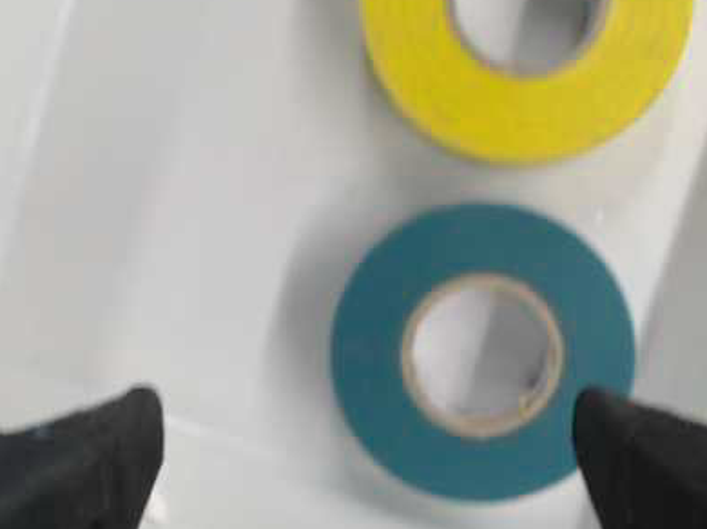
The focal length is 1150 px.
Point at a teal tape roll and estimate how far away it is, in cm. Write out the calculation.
Location: (472, 241)
Edge pixels: (395, 473), (562, 226)
Span in the image = sqrt((562 - 395)^2 + (473 - 226)^2) = 298 px
Real span: about 6.9 cm
Depth = focal length * real span / span in the image = 1150 * 6.9 / 298 = 26.6 cm
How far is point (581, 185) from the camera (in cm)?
28.1
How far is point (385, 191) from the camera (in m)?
0.283
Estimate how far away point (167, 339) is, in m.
0.289
